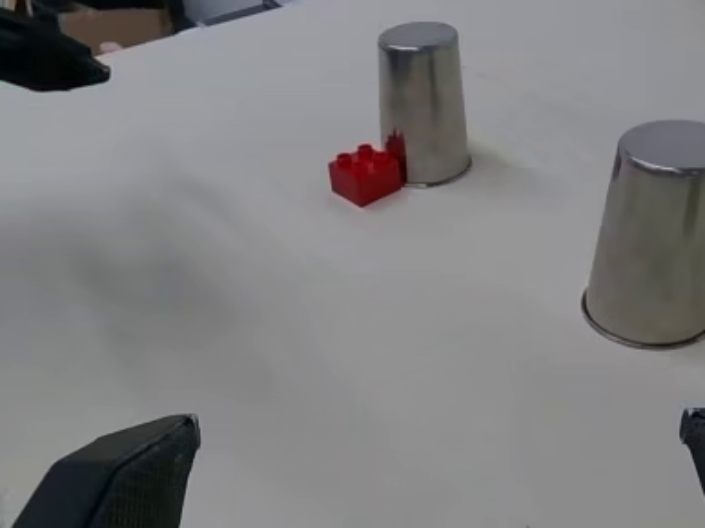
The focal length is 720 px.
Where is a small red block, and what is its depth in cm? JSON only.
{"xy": [365, 175], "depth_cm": 40.5}
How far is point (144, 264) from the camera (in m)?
0.39
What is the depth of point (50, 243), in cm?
41.6
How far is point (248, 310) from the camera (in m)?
0.35
